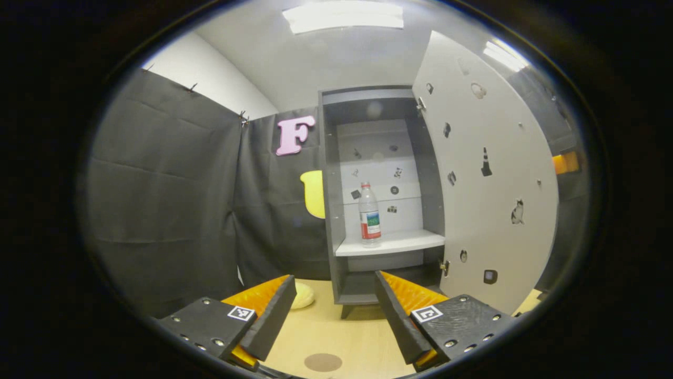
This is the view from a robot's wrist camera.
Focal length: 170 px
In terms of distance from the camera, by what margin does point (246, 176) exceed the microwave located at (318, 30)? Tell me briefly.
This image doesn't seem to have a microwave in it.
